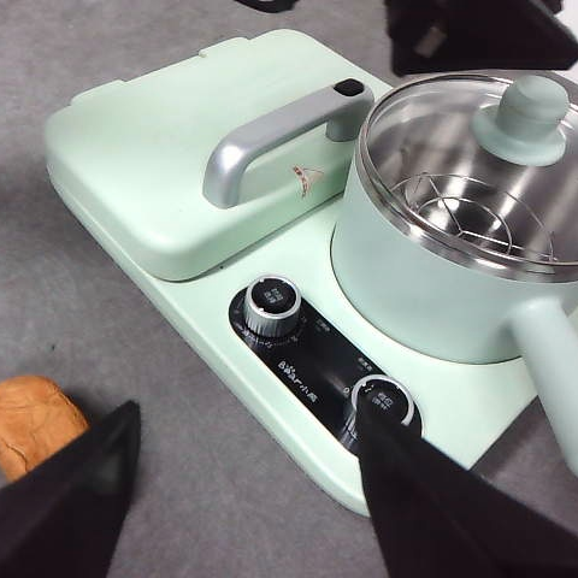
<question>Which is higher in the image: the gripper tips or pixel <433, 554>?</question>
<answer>In the image, the gripper tips appear higher than pixel <433, 554>.</answer>
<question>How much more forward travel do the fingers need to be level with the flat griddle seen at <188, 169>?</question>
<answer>Approximately 0.262 metres.</answer>
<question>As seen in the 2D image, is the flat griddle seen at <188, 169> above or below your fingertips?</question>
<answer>In the 2D image, the flat griddle seen at <188, 169> is above the fingertips.</answer>
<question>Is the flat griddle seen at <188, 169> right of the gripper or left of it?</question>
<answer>Confirmed: left.</answer>
